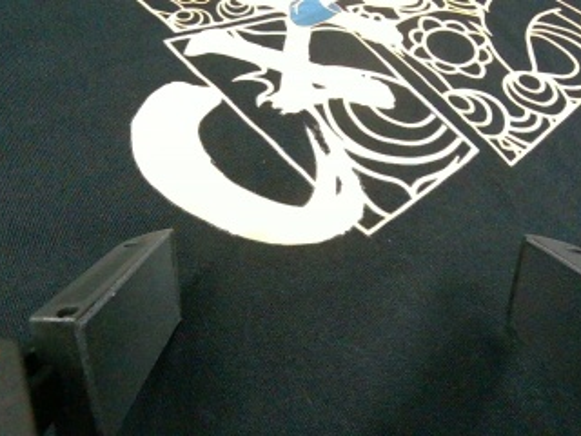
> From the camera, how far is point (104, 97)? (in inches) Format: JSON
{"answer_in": 5.3}
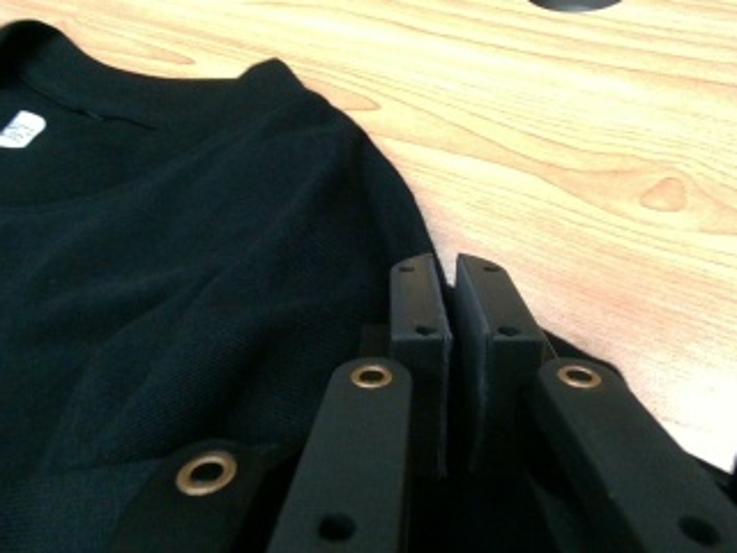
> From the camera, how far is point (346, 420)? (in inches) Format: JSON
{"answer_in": 2.5}
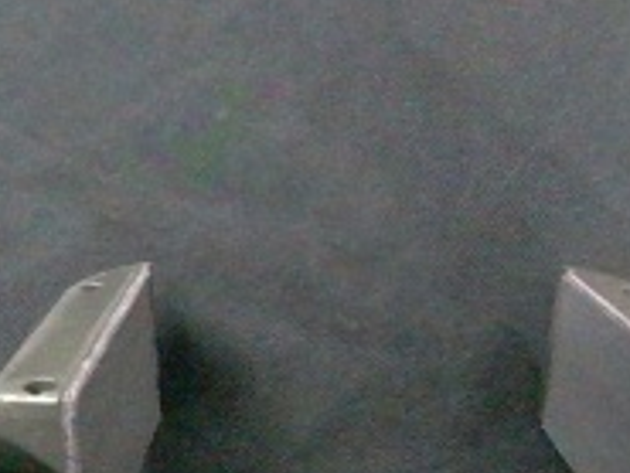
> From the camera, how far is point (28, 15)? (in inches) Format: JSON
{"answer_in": 7.5}
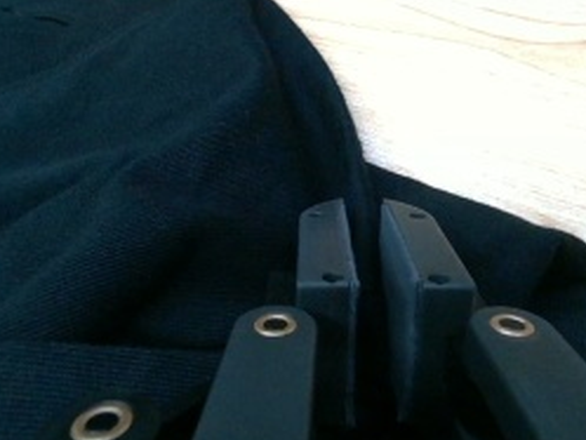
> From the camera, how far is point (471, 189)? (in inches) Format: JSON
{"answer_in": 4.8}
